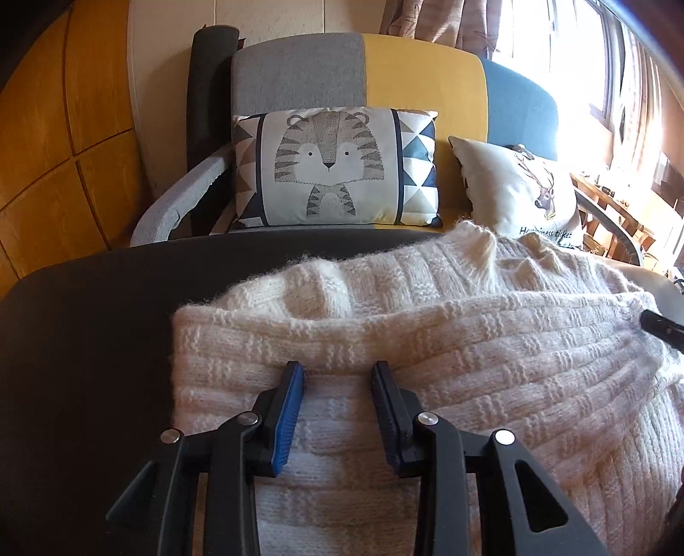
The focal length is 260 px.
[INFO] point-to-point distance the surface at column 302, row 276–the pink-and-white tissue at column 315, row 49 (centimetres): pink-and-white tissue not found
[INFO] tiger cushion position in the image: column 334, row 167
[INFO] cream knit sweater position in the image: column 449, row 342
